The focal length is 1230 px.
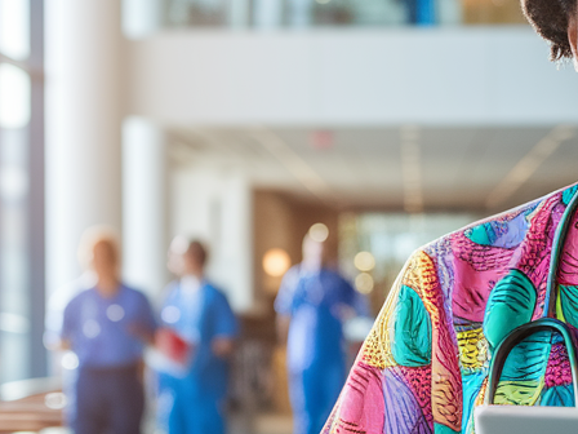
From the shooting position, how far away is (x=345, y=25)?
1195cm

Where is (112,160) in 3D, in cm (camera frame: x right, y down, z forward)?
(-155, -49, 1122)

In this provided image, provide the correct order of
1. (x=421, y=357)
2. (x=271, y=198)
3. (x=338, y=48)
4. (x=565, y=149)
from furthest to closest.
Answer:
1. (x=271, y=198)
2. (x=565, y=149)
3. (x=338, y=48)
4. (x=421, y=357)

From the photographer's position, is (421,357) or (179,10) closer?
(421,357)

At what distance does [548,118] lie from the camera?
38.7 ft

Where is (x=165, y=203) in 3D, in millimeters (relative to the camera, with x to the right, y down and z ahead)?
(-1219, -128, 12545)

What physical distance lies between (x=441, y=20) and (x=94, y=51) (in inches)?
130

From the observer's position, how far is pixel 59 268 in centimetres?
1101

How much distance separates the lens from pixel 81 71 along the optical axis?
11.3m

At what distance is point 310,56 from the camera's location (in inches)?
468

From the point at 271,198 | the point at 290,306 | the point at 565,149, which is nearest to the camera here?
the point at 290,306

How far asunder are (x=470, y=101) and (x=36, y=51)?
400 cm

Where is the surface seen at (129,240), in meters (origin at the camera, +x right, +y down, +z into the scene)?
(-1.54, 0.24, 12.23)

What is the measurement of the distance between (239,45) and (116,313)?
5870mm

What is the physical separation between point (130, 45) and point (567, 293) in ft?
36.7

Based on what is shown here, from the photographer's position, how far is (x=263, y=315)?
1630 centimetres

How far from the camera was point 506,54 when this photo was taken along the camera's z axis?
11752mm

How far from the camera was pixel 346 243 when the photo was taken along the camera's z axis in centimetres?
3215

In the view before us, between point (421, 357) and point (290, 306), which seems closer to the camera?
point (421, 357)

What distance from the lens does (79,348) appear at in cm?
651

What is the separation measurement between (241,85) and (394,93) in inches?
57.4

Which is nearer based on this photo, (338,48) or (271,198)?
(338,48)

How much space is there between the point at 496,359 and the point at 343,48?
10977mm
